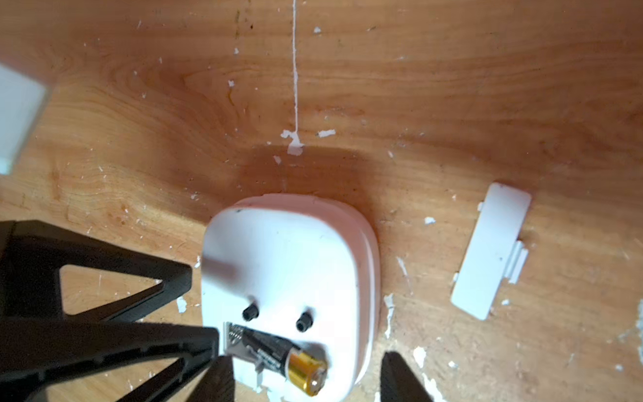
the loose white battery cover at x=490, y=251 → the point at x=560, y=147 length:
2.0 inches.
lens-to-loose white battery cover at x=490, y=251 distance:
6.1 inches.
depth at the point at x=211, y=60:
8.3 inches.
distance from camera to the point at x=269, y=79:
7.7 inches.
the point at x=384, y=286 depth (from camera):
7.2 inches.
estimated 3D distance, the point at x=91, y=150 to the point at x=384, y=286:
10.2 inches.
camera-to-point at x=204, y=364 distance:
5.7 inches.
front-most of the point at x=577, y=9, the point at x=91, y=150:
The point at x=577, y=9.
